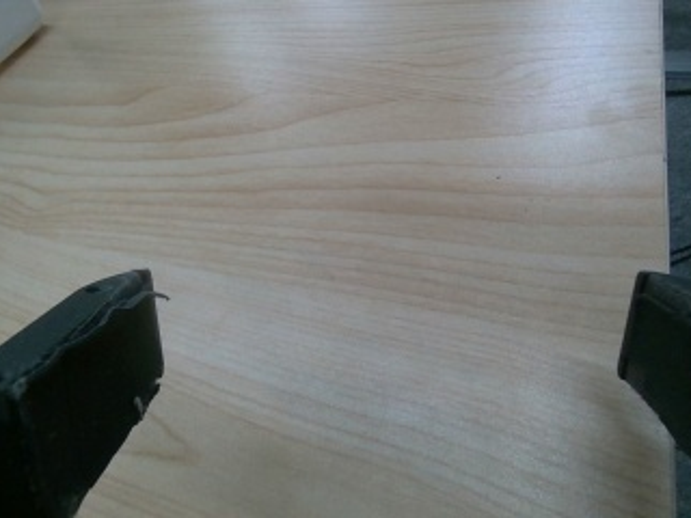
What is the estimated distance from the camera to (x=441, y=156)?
153 mm

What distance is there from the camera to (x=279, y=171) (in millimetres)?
163

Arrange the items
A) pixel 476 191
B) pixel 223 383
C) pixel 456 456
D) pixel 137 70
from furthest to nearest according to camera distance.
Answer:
pixel 137 70 > pixel 476 191 > pixel 223 383 > pixel 456 456

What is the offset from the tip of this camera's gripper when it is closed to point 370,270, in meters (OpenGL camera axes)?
(-0.003, 0.003, -0.020)

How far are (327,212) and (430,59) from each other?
0.084 metres

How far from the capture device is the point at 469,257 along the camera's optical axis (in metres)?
0.129

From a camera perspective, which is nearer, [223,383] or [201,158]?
[223,383]

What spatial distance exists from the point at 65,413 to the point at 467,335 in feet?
0.282

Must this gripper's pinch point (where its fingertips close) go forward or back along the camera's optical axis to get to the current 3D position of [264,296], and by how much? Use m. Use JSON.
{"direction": "forward", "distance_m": 0.022}

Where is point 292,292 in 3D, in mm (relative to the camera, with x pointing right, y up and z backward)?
(-15, -9, -133)

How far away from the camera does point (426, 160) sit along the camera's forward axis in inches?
6.03

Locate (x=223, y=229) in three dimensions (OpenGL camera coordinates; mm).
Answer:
(-39, 9, -153)

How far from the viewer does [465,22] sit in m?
0.195

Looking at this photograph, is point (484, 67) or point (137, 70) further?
point (137, 70)

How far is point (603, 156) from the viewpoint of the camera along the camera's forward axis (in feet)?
0.461

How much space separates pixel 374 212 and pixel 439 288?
3.3 centimetres

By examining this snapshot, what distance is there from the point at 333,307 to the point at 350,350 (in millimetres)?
14

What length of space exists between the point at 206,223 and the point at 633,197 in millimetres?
130

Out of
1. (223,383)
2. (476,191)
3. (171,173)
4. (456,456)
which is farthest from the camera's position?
(171,173)

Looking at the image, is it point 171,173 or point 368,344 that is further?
point 171,173

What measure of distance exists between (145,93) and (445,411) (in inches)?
7.38

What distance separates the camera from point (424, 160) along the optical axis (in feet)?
0.503

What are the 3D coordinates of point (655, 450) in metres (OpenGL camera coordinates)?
(0.063, -0.039, -0.094)

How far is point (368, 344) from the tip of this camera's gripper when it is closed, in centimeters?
1.8

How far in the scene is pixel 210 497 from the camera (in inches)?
4.16

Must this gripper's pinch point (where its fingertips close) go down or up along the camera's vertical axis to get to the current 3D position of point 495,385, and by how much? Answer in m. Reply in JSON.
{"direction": "down", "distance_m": 0.023}

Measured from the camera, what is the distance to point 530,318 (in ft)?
0.379
